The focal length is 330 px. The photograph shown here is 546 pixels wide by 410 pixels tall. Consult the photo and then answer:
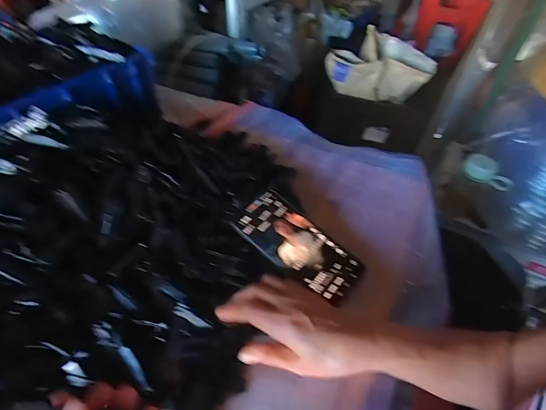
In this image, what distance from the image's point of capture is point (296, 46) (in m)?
1.291

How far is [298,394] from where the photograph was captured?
314mm

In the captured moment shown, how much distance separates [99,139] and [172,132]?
10.3cm

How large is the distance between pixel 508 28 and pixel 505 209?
47.2 cm

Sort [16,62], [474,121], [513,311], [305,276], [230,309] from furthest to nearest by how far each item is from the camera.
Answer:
[474,121]
[513,311]
[16,62]
[305,276]
[230,309]

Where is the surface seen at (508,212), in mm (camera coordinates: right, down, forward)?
(556, 19, 777)

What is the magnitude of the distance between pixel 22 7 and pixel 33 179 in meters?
1.757

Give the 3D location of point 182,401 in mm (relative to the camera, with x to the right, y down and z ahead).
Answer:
(-83, 180, 301)

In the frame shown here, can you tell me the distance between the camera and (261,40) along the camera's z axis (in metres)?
1.154

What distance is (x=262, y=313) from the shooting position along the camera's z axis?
0.297m

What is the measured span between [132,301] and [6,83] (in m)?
0.352

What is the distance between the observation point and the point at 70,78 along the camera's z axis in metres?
0.482

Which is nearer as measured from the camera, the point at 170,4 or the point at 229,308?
the point at 229,308

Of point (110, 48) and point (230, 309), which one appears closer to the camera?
point (230, 309)

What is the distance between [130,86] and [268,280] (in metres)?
0.439

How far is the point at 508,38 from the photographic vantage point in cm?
86.2

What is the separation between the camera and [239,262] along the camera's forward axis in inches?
15.05

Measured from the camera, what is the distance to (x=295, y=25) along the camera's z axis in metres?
1.283

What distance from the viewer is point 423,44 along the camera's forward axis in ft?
7.059

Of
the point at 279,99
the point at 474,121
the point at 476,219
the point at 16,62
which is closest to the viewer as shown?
the point at 16,62

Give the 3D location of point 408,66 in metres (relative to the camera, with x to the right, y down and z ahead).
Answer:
(0.466, -0.476, 1.127)

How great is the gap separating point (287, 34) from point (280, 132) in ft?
2.668

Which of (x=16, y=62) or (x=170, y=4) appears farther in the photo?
(x=170, y=4)
